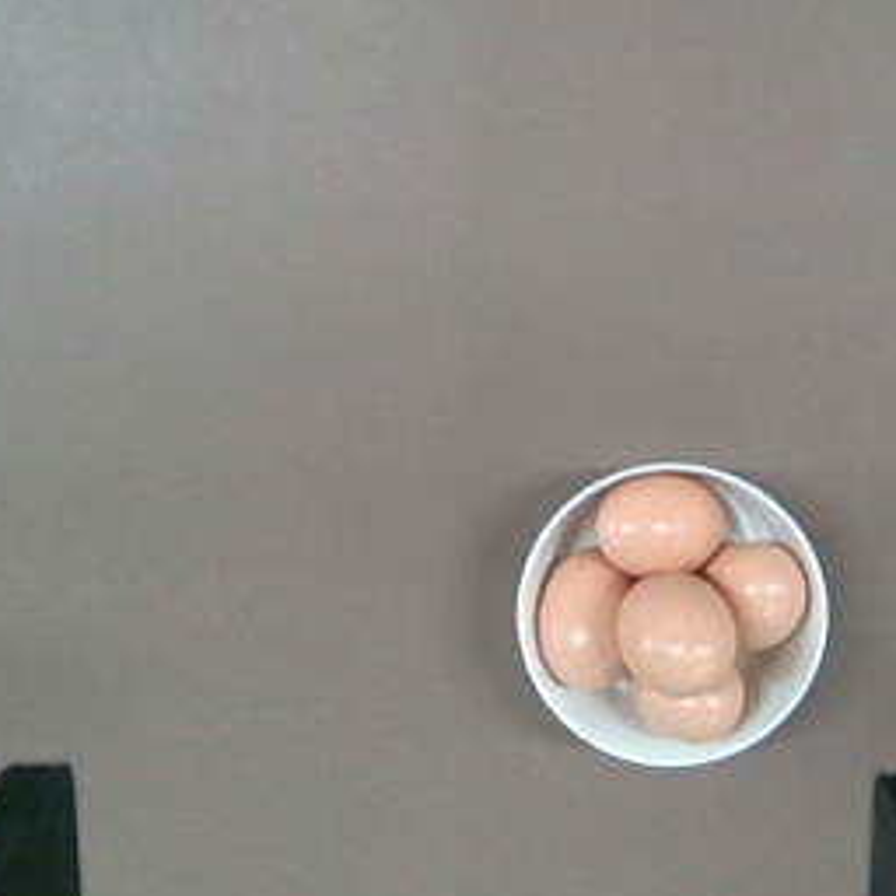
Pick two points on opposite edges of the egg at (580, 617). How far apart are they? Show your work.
Real size ≈ 5.2 cm
Opposite edges: (575, 688), (586, 551)
Size in pixels = √((586 - 575)² + (688 - 551)²) = 137 px
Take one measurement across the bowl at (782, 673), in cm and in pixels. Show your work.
Real size ≈ 12.3 cm
Opposite edges: (516, 614), (827, 614)
Size in pixels = 827 - 516 = 311 px
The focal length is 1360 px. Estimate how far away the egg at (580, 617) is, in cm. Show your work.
Depth = focal length × real size / size in pixels = 1360 × 5.2 / 137 = 51.6 cm
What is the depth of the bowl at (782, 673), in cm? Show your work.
Depth = focal length × real size / size in pixels = 1360 × 12.3 / 311 = 53.8 cm
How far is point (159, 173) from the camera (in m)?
0.56
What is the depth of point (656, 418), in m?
0.56
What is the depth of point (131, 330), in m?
0.56
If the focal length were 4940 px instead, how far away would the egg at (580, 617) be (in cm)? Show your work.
Depth = focal length × real size / size in pixels = 4940 × 5.2 / 137 = 187.5 cm
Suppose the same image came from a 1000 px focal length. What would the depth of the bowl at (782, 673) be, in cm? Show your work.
Depth = focal length × real size / size in pixels = 1000 × 12.3 / 311 = 39.5 cm
